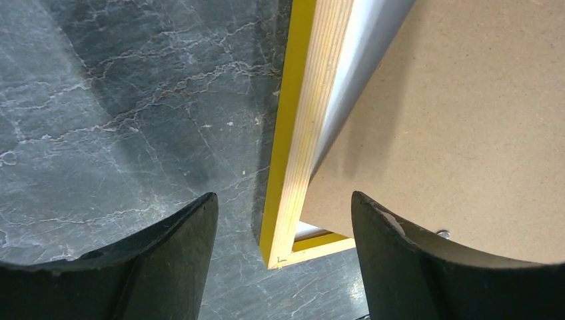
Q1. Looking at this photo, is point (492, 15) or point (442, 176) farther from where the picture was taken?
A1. point (442, 176)

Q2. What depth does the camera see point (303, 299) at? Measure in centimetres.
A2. around 29.6 centimetres

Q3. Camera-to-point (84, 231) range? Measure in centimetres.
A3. around 14.3 centimetres

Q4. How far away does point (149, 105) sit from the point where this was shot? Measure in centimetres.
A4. around 11.6 centimetres

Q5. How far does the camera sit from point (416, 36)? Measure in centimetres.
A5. around 13.4 centimetres

